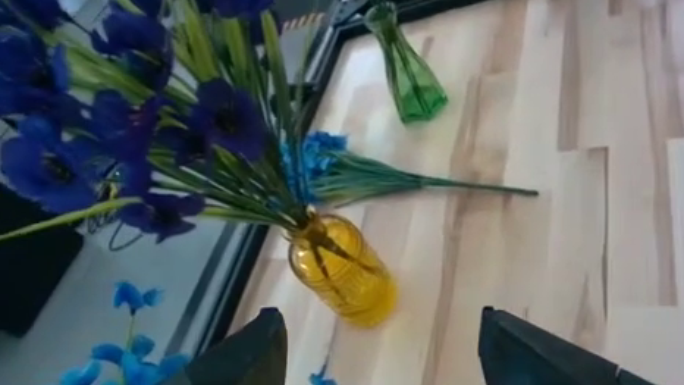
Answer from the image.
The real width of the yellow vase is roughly 0.062 m.
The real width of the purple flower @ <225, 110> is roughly 0.031 m.
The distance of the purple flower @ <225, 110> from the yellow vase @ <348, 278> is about 0.216 m.
